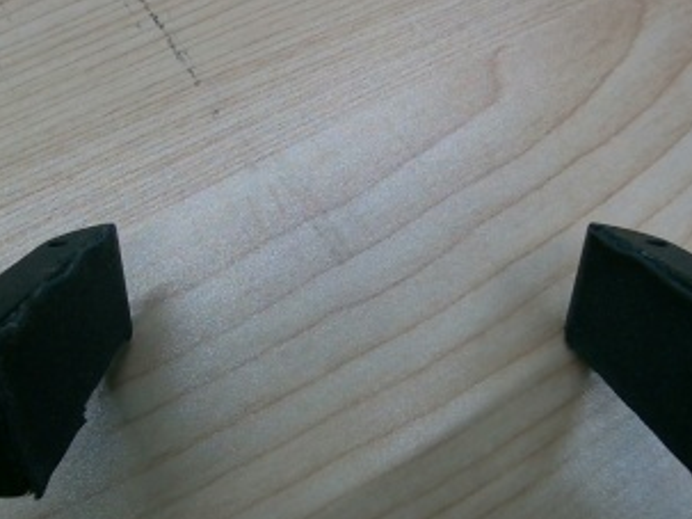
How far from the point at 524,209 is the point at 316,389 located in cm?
6.1

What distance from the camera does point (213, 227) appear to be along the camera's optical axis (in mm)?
107

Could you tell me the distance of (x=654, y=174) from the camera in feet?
0.394

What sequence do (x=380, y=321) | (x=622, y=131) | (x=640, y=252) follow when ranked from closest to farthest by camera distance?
(x=640, y=252)
(x=380, y=321)
(x=622, y=131)

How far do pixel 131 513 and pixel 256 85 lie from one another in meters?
0.097

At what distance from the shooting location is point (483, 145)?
0.120 metres

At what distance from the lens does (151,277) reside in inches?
3.98

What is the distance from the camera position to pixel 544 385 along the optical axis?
98mm

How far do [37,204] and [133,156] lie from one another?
2.3 centimetres

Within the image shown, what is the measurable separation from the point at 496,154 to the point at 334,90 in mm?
43

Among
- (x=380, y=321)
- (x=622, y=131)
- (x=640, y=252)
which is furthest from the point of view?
(x=622, y=131)

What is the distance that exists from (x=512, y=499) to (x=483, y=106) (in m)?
0.088

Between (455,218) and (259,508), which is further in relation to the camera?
(455,218)

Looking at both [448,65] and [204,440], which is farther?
[448,65]

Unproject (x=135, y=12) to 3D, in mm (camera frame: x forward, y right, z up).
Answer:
(131, -57, 67)

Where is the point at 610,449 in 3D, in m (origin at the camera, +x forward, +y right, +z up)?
(0.094, 0.049, -0.035)

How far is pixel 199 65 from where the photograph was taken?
125mm

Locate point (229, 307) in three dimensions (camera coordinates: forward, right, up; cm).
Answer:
(10.0, -2.4, -1.0)

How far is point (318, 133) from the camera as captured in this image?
11.9 cm

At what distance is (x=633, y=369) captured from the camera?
0.078m

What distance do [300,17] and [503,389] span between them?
4.21 inches

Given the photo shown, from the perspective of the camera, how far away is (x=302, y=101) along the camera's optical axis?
0.122 meters

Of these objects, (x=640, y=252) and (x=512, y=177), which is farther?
(x=512, y=177)
